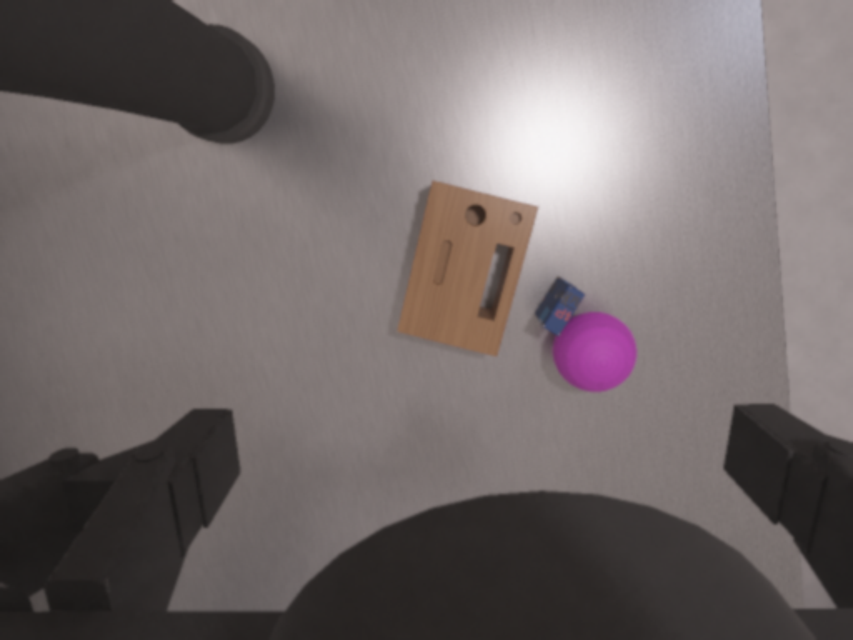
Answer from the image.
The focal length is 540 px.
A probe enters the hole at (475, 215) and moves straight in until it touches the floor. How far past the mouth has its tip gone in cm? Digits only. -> 2.8
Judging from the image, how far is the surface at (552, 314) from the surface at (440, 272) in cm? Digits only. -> 9.3
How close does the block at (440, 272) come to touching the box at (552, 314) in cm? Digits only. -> 2.7
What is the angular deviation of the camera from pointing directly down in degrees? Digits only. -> 13
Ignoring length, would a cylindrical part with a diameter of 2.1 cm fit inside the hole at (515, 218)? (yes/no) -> no
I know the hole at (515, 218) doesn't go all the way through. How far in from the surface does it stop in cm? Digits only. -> 0.7
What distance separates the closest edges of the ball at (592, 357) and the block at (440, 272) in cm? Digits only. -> 4.4
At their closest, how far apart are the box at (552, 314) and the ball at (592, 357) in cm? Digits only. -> 0.4
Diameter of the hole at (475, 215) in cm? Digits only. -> 1.7
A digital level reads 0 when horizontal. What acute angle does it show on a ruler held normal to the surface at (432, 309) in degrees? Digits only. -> 90
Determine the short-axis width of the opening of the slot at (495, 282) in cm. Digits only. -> 1.4
